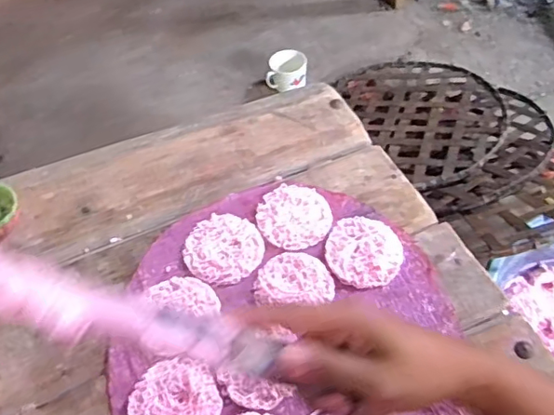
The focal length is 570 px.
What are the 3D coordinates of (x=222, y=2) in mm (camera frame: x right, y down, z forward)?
(-138, -519, 1436)

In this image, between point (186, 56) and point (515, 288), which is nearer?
point (515, 288)

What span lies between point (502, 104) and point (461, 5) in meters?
0.467

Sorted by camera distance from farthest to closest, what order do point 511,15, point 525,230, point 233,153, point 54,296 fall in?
point 511,15 > point 525,230 > point 233,153 > point 54,296

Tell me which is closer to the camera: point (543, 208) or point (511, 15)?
point (543, 208)

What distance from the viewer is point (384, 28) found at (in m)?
1.287

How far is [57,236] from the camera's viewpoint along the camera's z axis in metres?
0.617

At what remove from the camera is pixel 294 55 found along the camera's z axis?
1167mm

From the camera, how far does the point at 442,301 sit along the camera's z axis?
0.562 meters

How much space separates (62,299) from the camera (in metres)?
0.273

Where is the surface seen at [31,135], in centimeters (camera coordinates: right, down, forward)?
(-49.0, -14.4, 115.0)

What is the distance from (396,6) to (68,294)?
4.172ft

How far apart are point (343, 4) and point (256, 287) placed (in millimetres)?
1056

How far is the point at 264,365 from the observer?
31.9 cm

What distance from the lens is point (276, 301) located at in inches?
22.00

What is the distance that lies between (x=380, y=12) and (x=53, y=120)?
79.4 centimetres

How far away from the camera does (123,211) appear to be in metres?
0.641

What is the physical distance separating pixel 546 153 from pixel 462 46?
0.466 metres

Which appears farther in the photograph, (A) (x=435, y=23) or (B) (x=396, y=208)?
(A) (x=435, y=23)

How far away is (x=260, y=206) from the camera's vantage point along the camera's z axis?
2.070ft

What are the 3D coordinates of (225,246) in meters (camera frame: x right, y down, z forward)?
(-0.054, 0.041, 0.598)

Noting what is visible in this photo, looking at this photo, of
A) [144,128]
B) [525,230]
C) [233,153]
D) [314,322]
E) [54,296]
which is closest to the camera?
[54,296]

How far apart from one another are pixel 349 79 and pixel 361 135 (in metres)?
0.525
